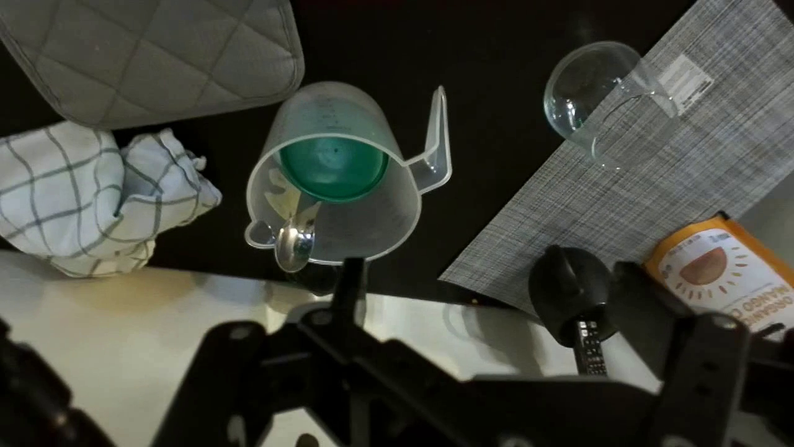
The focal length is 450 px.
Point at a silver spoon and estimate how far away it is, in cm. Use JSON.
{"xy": [296, 233], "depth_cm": 37.2}
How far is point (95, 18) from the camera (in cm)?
33.0
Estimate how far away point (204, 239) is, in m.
0.50
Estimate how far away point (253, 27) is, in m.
0.35
